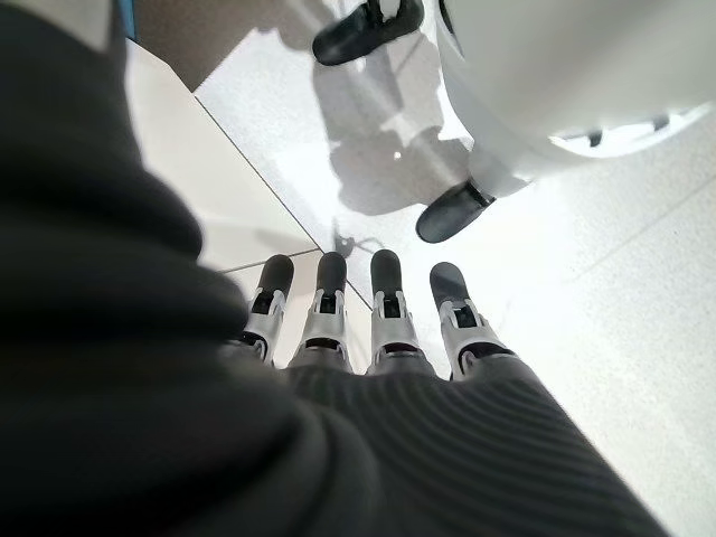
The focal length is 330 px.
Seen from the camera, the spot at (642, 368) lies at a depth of 18.4 inches.
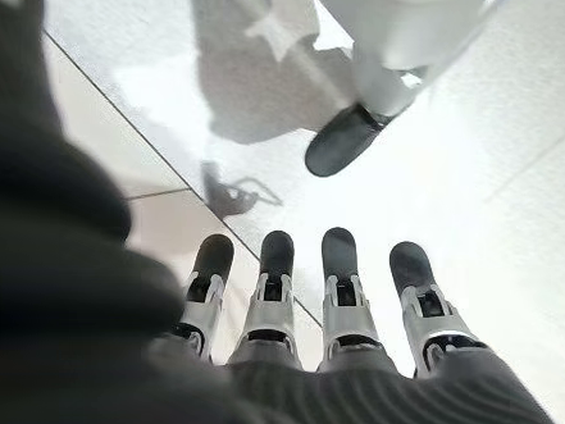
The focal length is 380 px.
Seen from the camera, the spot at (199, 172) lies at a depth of 20.2 inches.
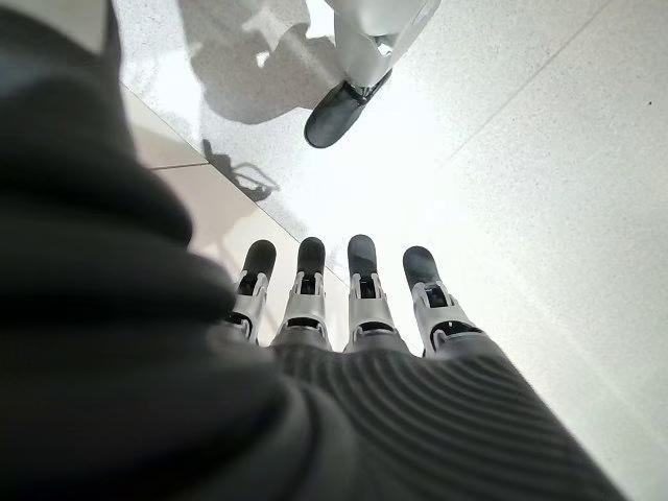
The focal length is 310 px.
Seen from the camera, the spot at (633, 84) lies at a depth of 20.6 inches.
